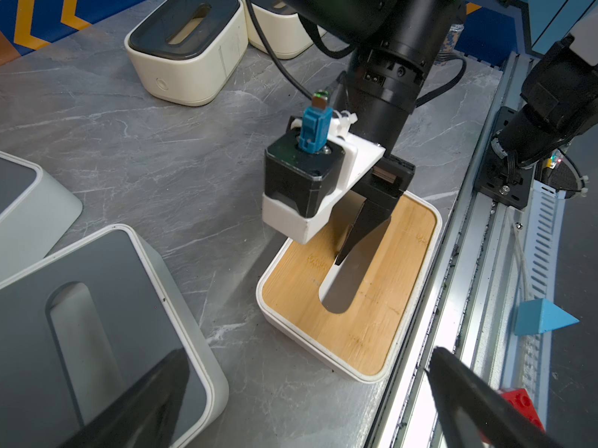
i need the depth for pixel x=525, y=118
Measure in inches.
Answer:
~12.9 in
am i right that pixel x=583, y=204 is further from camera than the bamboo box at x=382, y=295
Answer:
yes
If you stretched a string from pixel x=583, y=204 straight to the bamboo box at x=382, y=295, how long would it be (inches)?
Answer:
~14.6 in
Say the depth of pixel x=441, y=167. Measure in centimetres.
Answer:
~36.2 cm
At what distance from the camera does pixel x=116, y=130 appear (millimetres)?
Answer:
~366 mm
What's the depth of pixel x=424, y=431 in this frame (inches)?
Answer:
~8.8 in
